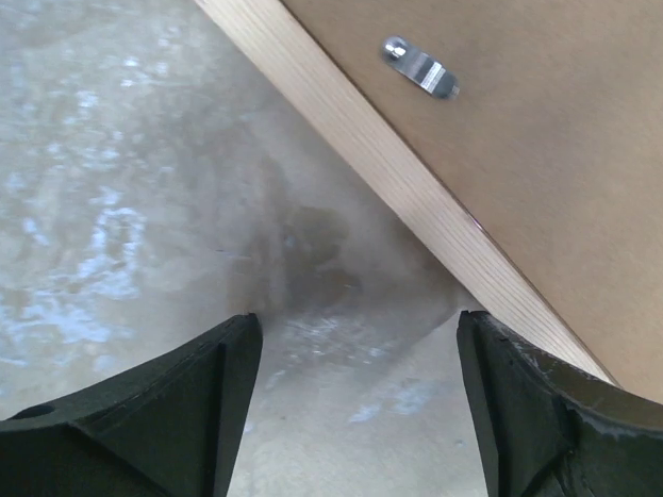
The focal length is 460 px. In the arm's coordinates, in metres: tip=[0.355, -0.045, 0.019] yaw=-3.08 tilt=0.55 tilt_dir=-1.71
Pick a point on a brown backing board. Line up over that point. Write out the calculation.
Brown backing board: pixel (625, 145)
Going straight down, the gripper lands at: (360, 313)
Error right in the image ≈ 0.085 m
Error up in the image ≈ 0.056 m
Image right, in the arm's axes = (cos(yaw), sin(yaw)) = (cos(-3.08), sin(-3.08)) = (-0.998, -0.062)
Image up, in the arm's axes = (-sin(yaw), cos(yaw)) = (0.062, -0.998)
Move = error right × image right + error up × image up = 0.085 × (-0.998, -0.062) + 0.056 × (0.062, -0.998) = (-0.081, -0.061) m
Goal = tip + move = (0.355, -0.045) + (-0.081, -0.061) = (0.274, -0.106) m
Distance to move = √((-0.081)² + (-0.061)²) = 0.101 m
Lined up before moving (within 0.02 m)? 0.101 ≥ 0.02, so no
